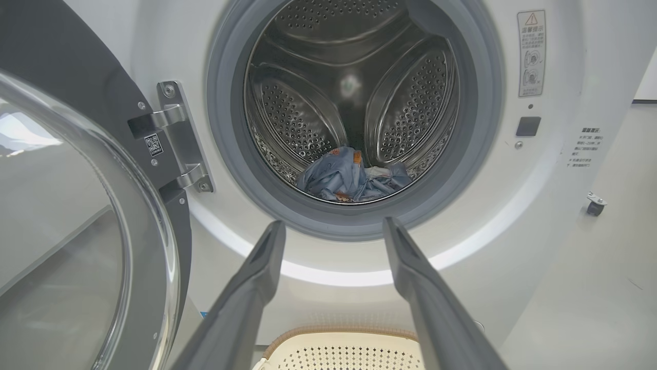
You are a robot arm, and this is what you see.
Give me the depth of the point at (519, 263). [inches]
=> Roughly 13.4 inches
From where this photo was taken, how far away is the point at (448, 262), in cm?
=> Roughly 35.9 centimetres
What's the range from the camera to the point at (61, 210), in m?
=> Roughly 0.210 metres
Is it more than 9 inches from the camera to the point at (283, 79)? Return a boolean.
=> True
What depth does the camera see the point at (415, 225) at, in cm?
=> Roughly 36.9 centimetres
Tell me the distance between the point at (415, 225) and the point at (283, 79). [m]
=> Roughly 0.451 metres
